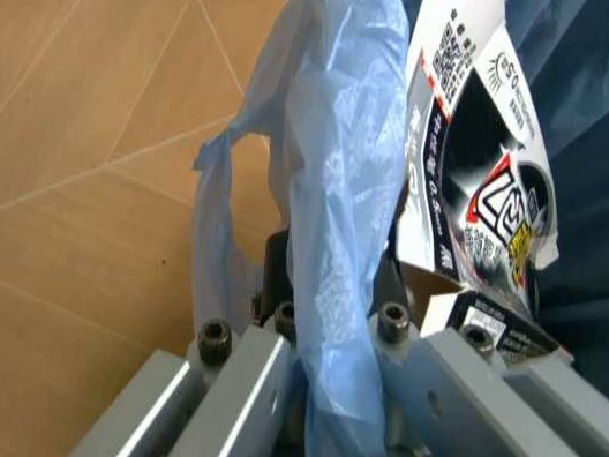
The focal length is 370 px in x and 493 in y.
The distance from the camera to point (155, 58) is 54 centimeters.
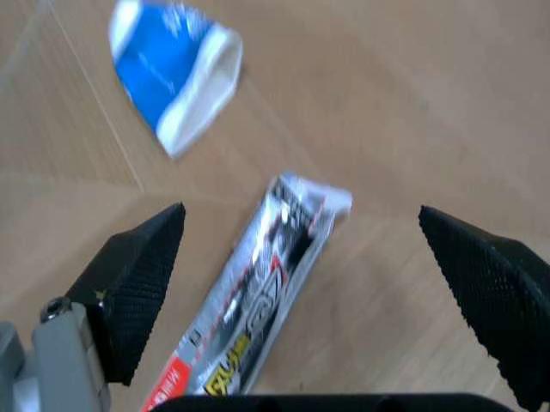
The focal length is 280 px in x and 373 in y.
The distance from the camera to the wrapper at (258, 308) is 22 centimeters.
